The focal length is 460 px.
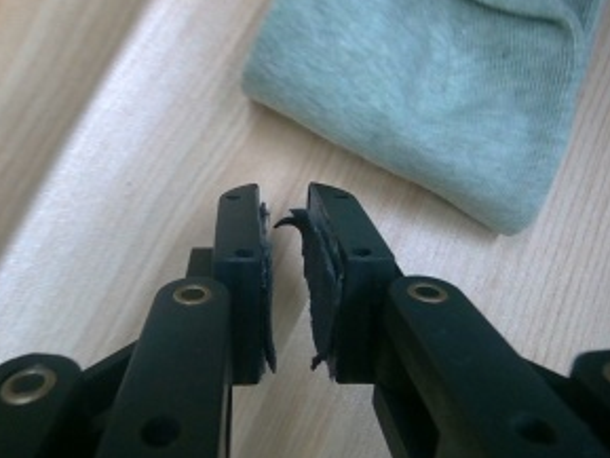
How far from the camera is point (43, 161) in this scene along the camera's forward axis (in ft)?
0.37

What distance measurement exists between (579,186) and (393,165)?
0.06 meters

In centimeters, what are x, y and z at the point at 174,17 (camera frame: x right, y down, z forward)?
(-3.7, -6.0, 12.6)

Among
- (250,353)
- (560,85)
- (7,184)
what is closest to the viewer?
(250,353)

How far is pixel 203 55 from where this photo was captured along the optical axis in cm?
12.5

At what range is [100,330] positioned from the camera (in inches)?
4.21

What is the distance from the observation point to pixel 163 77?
0.401 ft

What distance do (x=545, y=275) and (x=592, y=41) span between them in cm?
7.1

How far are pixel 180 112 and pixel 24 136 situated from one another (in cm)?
4.2

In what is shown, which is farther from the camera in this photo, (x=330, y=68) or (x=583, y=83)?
(x=583, y=83)

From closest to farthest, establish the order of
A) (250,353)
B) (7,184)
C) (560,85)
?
(250,353) → (7,184) → (560,85)

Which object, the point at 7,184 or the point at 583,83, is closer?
the point at 7,184

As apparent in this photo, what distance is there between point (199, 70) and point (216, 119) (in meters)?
0.01

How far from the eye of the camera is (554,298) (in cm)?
12.8

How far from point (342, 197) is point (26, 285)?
80mm

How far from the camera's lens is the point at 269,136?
0.405 ft

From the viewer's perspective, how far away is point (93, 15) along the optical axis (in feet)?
0.40

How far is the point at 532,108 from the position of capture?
129mm

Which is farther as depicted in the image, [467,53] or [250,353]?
[467,53]

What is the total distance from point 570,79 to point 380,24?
0.05m

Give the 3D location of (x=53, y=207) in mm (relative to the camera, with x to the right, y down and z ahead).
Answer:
(-64, -5, 111)

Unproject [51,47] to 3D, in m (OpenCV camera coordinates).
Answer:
(-0.070, -0.050, 0.119)

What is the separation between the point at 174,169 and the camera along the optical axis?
0.386 feet
